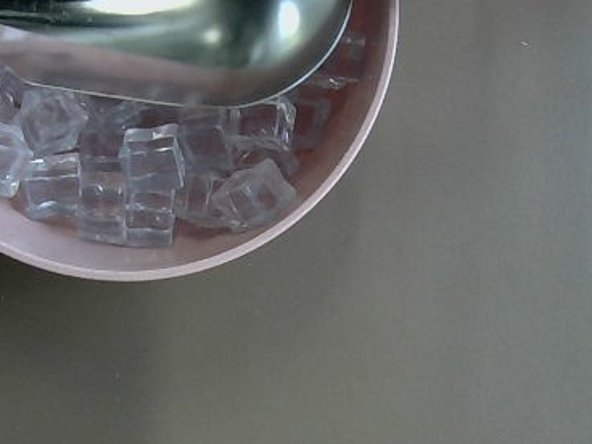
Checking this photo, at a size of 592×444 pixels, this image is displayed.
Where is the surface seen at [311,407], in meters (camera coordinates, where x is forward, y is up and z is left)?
(0.358, -0.091, -0.008)

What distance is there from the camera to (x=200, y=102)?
0.287 meters

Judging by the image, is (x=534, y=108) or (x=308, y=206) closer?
(x=308, y=206)

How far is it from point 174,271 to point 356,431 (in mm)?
145

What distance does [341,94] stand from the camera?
0.315m

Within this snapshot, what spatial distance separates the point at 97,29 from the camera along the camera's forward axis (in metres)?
0.271

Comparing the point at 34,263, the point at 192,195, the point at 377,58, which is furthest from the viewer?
the point at 192,195

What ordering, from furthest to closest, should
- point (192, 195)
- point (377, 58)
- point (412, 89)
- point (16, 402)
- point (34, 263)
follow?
point (412, 89), point (16, 402), point (192, 195), point (377, 58), point (34, 263)

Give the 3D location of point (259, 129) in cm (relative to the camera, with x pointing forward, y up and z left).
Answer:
(30.3, 3.7, 1.5)

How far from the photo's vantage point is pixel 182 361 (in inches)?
14.04

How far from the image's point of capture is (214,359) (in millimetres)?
358

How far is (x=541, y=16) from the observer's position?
0.385 metres

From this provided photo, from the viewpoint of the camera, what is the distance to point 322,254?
366 mm

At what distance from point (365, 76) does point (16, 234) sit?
14.8cm

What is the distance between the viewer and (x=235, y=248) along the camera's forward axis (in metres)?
0.270

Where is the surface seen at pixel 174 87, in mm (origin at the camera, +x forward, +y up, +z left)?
(282, 50, 46)

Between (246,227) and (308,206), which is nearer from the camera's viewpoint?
(308,206)

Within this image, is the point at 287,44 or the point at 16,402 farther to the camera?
the point at 16,402

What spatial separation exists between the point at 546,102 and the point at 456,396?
0.502 feet

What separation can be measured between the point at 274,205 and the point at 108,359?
0.124 metres

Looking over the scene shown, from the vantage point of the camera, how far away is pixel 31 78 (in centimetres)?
29.3

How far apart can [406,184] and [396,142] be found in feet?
0.070

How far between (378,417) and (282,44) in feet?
0.618
